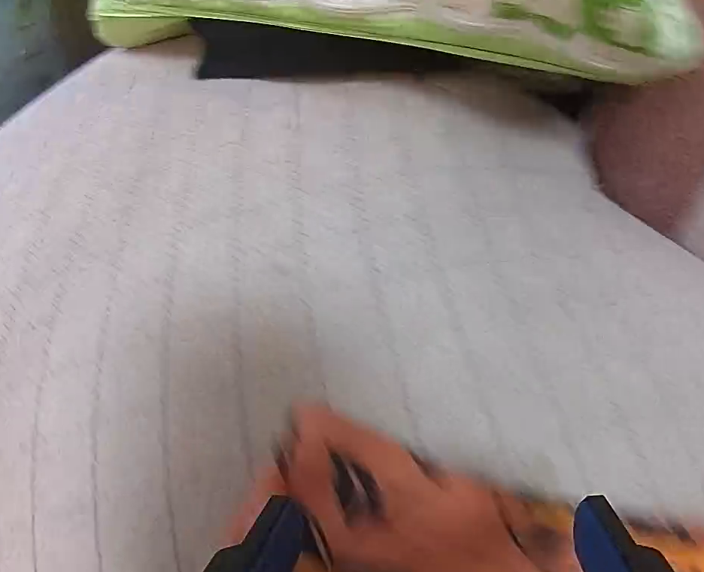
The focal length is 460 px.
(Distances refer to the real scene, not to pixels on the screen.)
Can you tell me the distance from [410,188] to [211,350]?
13.1 centimetres

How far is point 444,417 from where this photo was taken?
15.4 centimetres

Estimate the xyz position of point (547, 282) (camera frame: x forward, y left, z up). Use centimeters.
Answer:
(20.3, -9.1, 0.4)

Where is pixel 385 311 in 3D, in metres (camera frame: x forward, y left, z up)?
(0.183, -0.013, -0.010)

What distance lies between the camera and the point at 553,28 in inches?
8.38

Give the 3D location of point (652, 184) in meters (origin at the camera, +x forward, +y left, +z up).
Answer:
(0.283, -0.213, 0.086)

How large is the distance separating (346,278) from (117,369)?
0.100m

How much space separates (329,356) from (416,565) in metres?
0.080

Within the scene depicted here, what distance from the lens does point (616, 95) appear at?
280 millimetres

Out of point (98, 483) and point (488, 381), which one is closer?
point (98, 483)

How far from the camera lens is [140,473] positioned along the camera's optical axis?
13.4cm

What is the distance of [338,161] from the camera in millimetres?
248

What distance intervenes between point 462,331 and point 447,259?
1.58 inches

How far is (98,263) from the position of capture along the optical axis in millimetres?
194

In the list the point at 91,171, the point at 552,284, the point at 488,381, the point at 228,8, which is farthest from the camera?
the point at 228,8

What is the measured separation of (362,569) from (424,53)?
33.9cm

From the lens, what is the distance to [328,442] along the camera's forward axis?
0.145 meters

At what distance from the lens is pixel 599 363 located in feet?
0.573

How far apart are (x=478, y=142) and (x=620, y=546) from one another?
253 mm

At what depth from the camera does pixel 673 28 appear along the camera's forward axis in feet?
0.609

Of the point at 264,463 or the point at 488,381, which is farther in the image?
the point at 488,381

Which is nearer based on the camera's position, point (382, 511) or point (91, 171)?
point (382, 511)

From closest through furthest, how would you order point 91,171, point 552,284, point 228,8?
point 552,284, point 91,171, point 228,8
